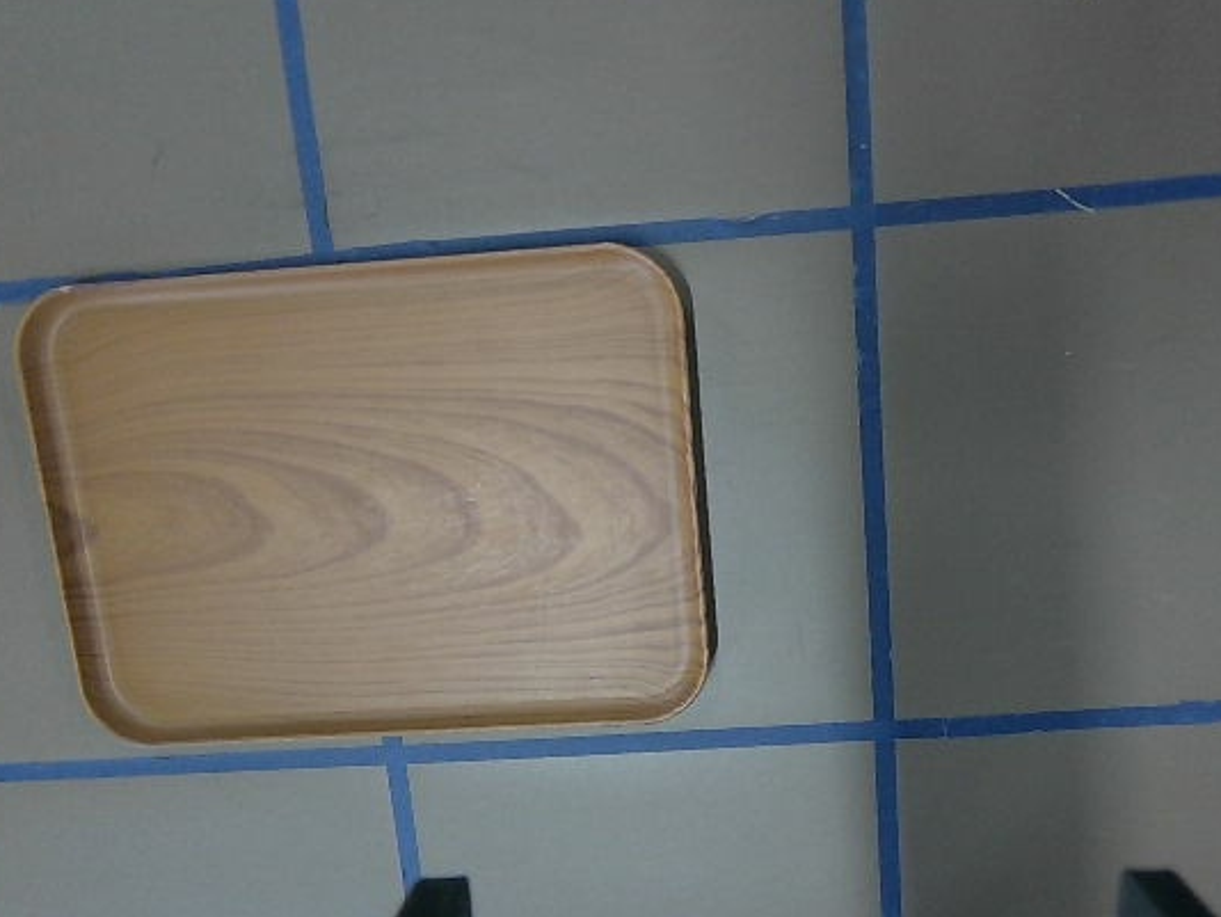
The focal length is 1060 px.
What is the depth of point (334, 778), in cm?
53.7
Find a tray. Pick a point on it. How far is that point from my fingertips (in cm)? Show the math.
Where the fingertips would meet: pixel (788, 901), depth ~ 16.0 cm
Tray: pixel (387, 495), depth ~ 50.5 cm
Forward = object depth - fingertip depth = 50.5 - 16.0 = 34.5 cm
Right of the fingertips ~ -16.4 cm
Down from the fingertips ~ -7.0 cm
Distance = sqrt(forward**2 + right**2 + down**2) = sqrt(34.5**2 + (-16.4)**2 + (-7.0)**2) = 38.8 cm
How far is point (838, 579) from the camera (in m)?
0.50
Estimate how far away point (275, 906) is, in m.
0.56
